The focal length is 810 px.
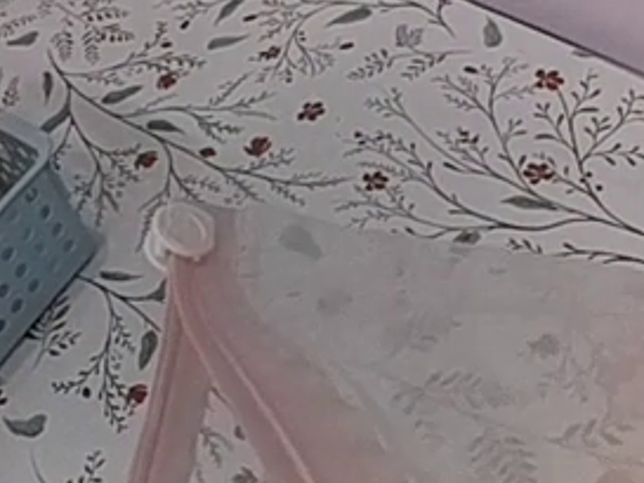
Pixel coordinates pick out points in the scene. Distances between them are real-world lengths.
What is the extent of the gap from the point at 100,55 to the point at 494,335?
0.374 m

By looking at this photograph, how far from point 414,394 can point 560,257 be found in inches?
4.03

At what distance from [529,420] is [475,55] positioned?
247mm

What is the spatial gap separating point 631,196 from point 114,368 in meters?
0.287

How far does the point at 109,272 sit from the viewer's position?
0.450 metres

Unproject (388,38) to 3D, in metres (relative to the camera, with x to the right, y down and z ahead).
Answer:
(0.043, -0.134, 0.519)

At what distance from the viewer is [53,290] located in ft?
1.439

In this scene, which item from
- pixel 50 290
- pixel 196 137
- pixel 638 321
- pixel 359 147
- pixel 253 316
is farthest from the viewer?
pixel 196 137

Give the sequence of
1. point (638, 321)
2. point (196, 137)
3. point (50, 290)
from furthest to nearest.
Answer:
1. point (196, 137)
2. point (50, 290)
3. point (638, 321)

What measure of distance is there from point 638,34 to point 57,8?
18.23 inches

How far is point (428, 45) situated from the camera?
50.7 centimetres

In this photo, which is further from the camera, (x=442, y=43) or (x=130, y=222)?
(x=442, y=43)

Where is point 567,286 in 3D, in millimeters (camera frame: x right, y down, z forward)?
(120, 21, 380)

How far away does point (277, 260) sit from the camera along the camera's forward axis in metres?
0.426

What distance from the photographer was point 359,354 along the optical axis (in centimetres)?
38.3

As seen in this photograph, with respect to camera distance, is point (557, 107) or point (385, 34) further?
point (385, 34)

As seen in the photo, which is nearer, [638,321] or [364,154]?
[638,321]

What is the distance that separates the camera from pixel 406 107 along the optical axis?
476 mm

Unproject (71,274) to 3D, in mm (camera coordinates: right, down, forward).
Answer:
(-143, 18, 446)

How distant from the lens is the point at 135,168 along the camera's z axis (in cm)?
49.6

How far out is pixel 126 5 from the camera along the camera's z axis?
0.616m

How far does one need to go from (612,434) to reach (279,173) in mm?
239

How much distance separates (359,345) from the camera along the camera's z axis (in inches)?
15.21
